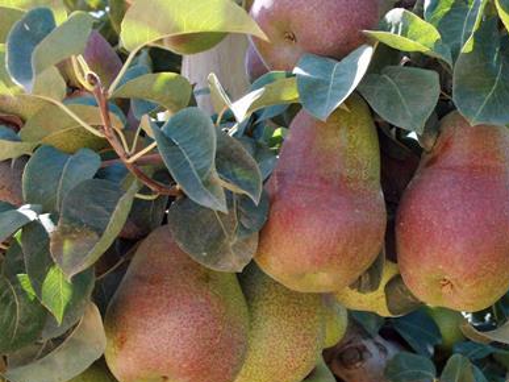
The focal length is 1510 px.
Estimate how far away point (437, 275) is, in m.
0.788
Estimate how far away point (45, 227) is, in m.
0.787
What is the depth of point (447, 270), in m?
0.785
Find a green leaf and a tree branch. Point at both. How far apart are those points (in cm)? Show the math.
Green leaf: pixel (497, 79), depth ≈ 79.3 cm
Tree branch: pixel (119, 144), depth ≈ 76.9 cm
Offset in the image plane ≈ 19.9 cm
Depth offset = 79.3 - 76.9 = 2.4 cm
Total distance = sqrt(offset in the image plane^2 + depth offset^2) = sqrt(19.9^2 + 2.4^2) = 20.0 cm
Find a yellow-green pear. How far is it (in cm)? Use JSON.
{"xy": [279, 335], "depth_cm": 84.6}
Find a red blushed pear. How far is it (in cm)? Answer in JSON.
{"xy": [464, 218], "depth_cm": 78.4}
